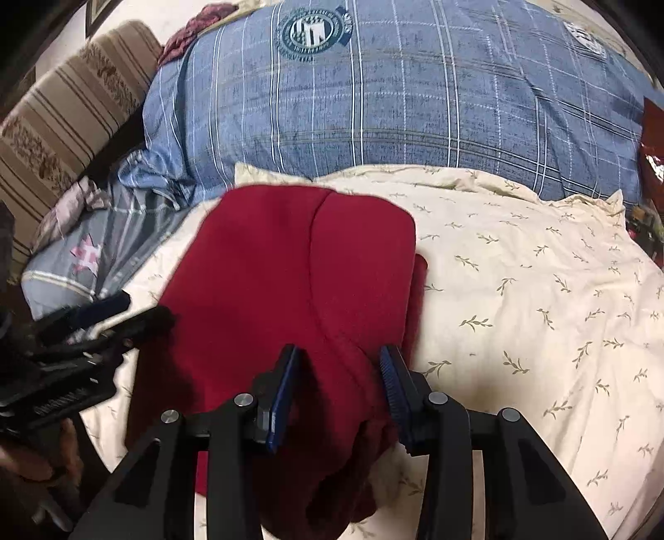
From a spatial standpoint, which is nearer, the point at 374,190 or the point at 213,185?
the point at 374,190

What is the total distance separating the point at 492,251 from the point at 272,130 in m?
0.393

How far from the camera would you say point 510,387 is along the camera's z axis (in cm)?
12.4

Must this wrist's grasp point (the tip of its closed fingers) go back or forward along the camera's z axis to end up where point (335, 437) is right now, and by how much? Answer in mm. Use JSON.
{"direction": "back", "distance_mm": 32}

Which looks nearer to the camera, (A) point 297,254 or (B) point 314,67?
(A) point 297,254

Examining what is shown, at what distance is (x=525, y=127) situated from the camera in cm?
25.0

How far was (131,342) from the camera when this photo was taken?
0.321 ft

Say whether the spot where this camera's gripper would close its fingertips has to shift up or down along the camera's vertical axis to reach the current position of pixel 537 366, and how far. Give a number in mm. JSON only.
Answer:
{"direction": "down", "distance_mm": 22}

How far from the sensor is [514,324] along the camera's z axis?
14.8 centimetres

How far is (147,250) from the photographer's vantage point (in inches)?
14.18

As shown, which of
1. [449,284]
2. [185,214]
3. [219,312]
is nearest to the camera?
[219,312]

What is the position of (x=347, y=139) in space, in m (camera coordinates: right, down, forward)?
(0.019, -0.225, 0.359)

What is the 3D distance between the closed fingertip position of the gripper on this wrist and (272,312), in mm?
41

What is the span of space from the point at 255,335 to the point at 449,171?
1.164ft

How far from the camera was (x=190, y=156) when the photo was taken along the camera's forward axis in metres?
0.445

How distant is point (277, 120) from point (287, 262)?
350mm

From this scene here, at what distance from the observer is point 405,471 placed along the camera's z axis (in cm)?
10.8

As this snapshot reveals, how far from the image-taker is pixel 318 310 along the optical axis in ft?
0.426

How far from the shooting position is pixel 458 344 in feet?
0.505

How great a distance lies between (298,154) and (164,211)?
0.306 meters

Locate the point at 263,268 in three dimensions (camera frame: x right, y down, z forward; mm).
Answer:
(-46, -8, 157)

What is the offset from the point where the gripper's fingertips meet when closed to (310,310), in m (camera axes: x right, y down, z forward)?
(-0.014, -0.021, 0.004)

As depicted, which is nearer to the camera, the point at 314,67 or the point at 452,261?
the point at 452,261

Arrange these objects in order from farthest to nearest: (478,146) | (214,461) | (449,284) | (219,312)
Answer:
(478,146), (449,284), (219,312), (214,461)

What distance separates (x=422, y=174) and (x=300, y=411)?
0.362 metres

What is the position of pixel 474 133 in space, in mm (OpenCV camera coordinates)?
(208, -222, 292)
